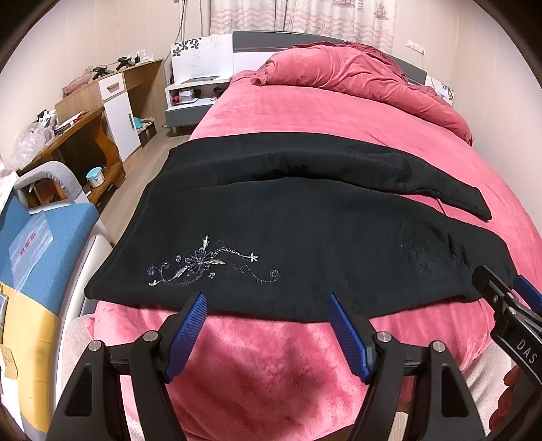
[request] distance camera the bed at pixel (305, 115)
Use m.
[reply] Roughly 0.574 meters.
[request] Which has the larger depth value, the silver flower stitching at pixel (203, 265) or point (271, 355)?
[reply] The silver flower stitching at pixel (203, 265), I'd say.
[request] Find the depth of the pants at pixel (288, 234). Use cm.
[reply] 27.1 centimeters, roughly.
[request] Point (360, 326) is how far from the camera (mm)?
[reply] 77 millimeters or so.
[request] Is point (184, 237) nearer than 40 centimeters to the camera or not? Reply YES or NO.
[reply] YES
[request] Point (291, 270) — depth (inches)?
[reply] It's roughly 9.4 inches from the lens.
